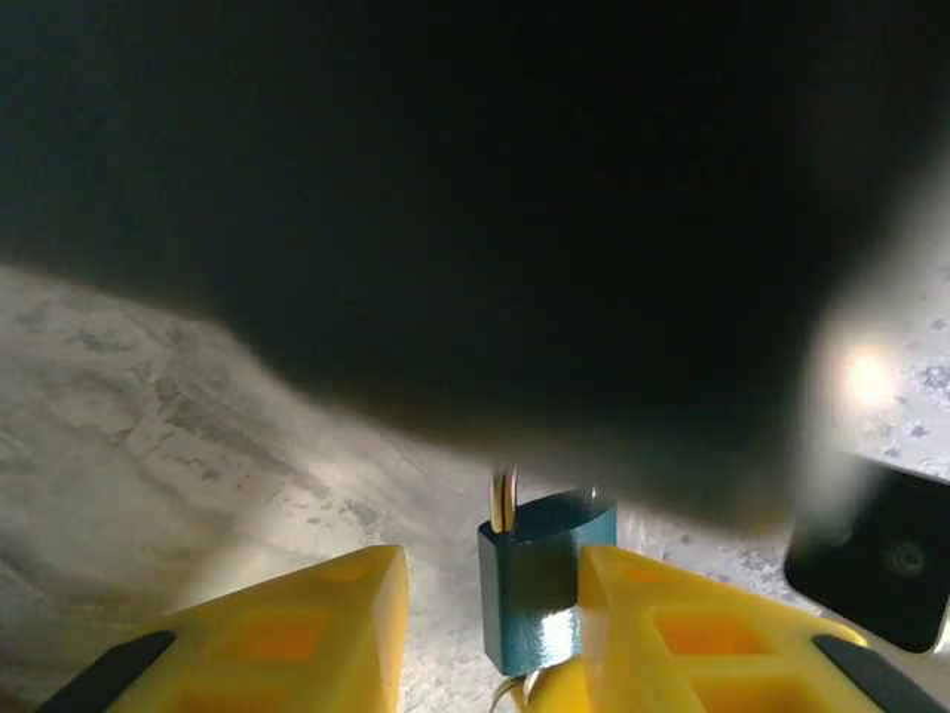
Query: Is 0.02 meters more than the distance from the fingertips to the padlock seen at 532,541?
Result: yes
